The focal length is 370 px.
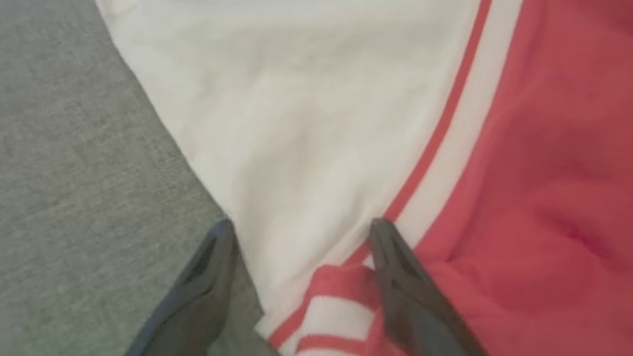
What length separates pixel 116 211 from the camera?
9.5cm

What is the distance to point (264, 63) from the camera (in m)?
0.124

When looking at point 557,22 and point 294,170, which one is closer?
point 294,170

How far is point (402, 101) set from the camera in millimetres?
125

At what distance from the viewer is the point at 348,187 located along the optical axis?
0.358ft

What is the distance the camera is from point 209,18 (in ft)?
0.413

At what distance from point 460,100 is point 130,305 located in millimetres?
114

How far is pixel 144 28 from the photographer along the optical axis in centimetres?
12.2

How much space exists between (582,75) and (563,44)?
0.014m

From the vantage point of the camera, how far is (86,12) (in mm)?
122

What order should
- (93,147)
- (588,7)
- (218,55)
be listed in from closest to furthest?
(93,147) < (218,55) < (588,7)

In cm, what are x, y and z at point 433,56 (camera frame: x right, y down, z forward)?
(4.0, -4.2, 13.3)

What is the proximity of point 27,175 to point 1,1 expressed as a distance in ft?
0.239

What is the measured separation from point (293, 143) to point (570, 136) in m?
0.083

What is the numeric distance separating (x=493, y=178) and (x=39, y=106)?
135 millimetres

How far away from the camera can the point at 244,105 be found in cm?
11.7

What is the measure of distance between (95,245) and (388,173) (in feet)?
0.269

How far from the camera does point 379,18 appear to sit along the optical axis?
0.135 metres

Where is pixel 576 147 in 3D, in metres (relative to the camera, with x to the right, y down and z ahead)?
(0.078, -0.009, 0.114)

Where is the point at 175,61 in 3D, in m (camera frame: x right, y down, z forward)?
(-0.045, -0.037, 0.119)

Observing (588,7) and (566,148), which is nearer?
(566,148)

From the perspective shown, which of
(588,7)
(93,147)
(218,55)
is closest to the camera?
(93,147)

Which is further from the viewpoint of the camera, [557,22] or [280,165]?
[557,22]
